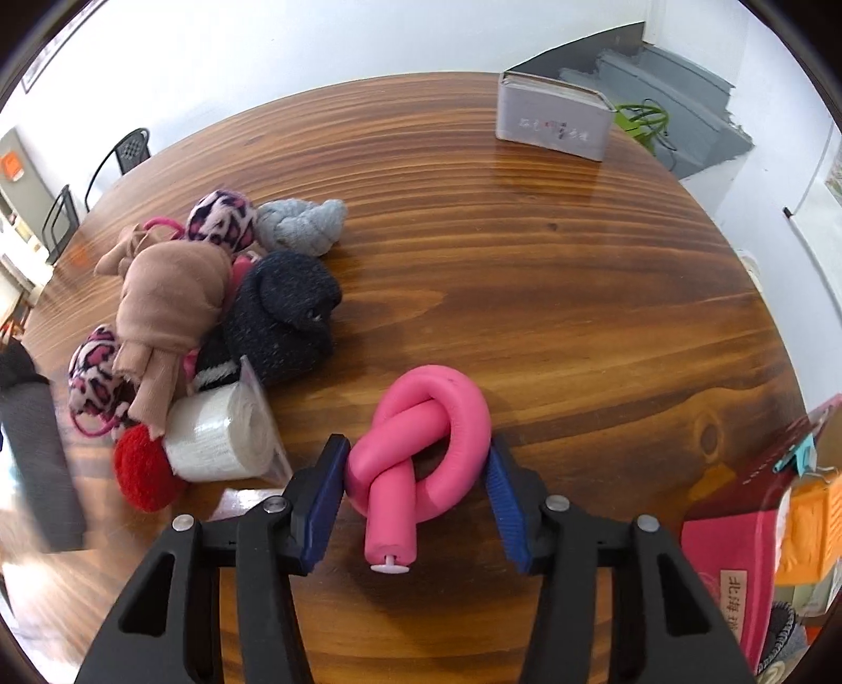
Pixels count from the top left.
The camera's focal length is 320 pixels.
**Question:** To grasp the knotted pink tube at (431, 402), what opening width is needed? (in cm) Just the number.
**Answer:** 4.1

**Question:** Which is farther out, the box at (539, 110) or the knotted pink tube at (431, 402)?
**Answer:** box

